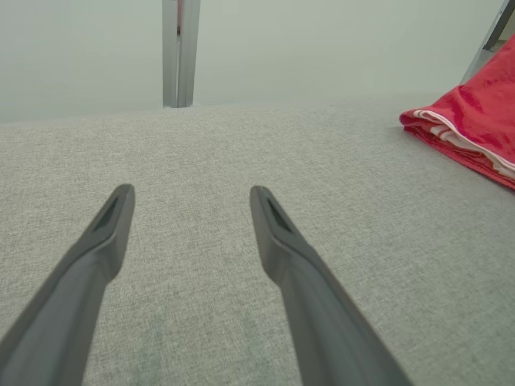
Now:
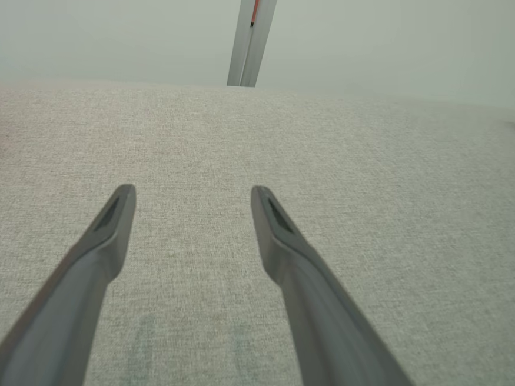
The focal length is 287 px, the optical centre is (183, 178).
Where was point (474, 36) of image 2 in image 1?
[392, 25]
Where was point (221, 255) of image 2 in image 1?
[152, 366]
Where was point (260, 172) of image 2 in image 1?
[196, 224]
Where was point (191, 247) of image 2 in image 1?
[110, 363]
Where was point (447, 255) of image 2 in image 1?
[419, 293]
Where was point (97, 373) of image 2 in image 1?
out of view
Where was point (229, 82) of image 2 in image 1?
[165, 103]
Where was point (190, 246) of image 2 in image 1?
[109, 362]
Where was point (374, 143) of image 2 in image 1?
[317, 159]
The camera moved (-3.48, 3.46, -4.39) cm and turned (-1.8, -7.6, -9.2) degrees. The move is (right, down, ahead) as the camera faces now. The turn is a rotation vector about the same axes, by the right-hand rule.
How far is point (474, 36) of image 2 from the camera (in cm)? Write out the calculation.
Same point in image 1: (392, 25)
Lens distortion: too large to triangulate
Estimated depth ≈ 68.5 cm
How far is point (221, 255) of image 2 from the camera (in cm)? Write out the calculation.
Same point in image 1: (152, 366)
Lens distortion: small
With the camera's turn undone = (152, 366) rotated by (1.8, 7.6, 9.2) degrees = (162, 347)
Shift in y = 347 - 255 = 92 px
Pixels from centre = 347 - 178 = 169 px
Depth = (focal length · move down - pixels from centre · move ahead) / shift = (287 · 3.46 - 169 · (-4.39)) / 92 = (993.02 - (-741.91)) / 92 = 1734.93 / 92 = 18.9 cm
